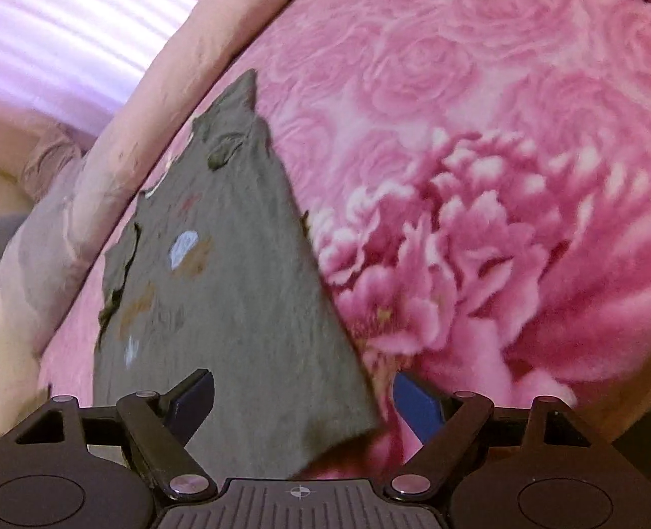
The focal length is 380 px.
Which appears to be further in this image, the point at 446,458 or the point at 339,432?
the point at 339,432

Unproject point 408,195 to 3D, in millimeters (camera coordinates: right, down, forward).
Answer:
(51, -42, 227)

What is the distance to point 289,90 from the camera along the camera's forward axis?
16.31 inches

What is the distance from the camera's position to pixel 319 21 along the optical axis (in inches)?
17.64

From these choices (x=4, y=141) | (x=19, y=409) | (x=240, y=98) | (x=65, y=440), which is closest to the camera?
(x=65, y=440)

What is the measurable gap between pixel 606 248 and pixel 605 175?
0.124ft

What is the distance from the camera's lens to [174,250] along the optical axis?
1.497 ft

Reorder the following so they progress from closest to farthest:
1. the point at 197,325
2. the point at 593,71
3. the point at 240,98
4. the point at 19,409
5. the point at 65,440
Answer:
the point at 65,440, the point at 593,71, the point at 197,325, the point at 240,98, the point at 19,409

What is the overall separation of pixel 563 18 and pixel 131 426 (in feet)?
1.030

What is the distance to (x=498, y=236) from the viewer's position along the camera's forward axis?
176mm

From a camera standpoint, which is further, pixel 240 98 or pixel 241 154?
pixel 240 98

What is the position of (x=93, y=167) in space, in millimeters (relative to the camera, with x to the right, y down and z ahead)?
(-606, -265, 842)

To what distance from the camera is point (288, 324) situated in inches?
9.82

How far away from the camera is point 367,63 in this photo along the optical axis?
319 millimetres

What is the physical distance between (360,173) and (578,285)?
17.0cm

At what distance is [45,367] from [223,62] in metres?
1.093

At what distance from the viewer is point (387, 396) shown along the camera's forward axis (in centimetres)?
18.6

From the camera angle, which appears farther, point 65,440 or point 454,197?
point 454,197

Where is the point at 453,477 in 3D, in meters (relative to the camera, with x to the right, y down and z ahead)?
(0.025, 0.040, 0.061)

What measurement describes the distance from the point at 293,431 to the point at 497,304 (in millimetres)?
138

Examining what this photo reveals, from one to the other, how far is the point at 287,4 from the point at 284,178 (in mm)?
484

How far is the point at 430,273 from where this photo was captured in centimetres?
19.6

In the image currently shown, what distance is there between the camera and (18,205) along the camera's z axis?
152.0 centimetres
